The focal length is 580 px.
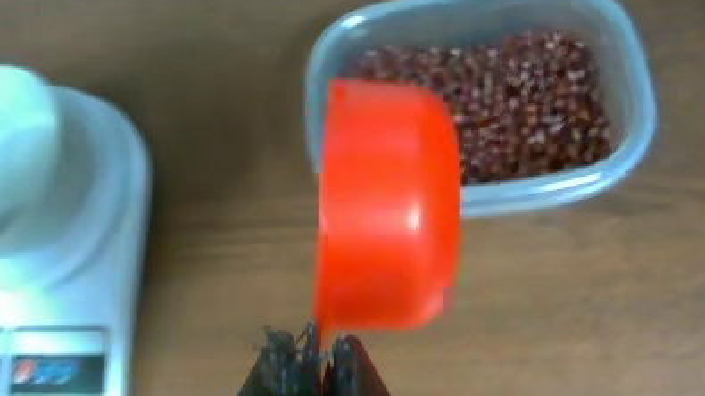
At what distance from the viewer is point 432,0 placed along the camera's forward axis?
11.79 inches

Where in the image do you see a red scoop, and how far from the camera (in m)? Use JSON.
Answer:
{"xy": [386, 204], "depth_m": 0.093}

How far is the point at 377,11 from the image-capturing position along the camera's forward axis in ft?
0.998

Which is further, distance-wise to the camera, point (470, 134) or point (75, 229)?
point (75, 229)

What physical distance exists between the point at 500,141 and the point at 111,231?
0.236 meters

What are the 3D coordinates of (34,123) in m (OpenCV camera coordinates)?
(-0.208, -0.048, 0.366)

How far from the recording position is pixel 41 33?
0.456 metres

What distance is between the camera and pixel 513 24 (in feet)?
1.017

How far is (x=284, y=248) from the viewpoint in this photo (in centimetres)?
35.2

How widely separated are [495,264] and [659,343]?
85mm

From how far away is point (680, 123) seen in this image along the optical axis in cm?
32.8

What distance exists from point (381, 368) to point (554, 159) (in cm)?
14.2

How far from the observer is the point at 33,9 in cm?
46.7

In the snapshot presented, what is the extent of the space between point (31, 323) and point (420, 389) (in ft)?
0.766

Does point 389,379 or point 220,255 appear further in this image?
point 220,255

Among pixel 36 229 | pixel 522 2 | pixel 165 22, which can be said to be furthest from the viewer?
pixel 165 22

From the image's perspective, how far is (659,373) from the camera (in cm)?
29.4

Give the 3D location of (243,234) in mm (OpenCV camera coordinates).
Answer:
(-68, 22, 361)
